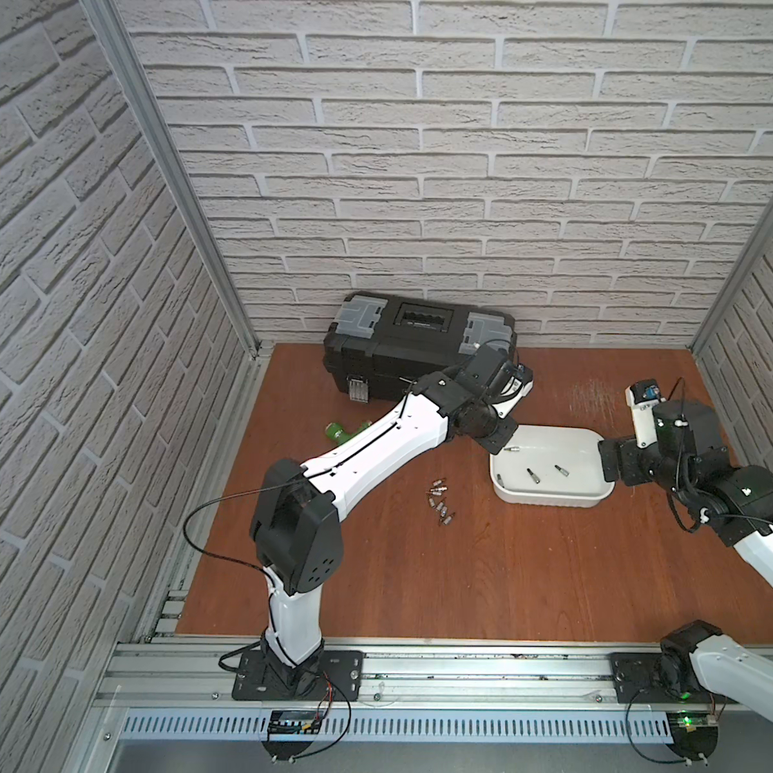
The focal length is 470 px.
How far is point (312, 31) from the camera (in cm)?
73.3
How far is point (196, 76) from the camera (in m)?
0.786
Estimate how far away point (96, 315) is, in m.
0.714
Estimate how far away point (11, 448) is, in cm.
57.9
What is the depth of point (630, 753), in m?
0.700
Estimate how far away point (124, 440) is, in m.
0.780
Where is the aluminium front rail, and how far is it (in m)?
(437, 694), 0.741 m
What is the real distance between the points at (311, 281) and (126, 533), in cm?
63.3
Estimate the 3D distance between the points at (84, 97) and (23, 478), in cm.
55.6
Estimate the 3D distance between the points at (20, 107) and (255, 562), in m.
0.752
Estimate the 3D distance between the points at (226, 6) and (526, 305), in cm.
79.3
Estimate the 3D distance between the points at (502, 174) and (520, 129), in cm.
8.6
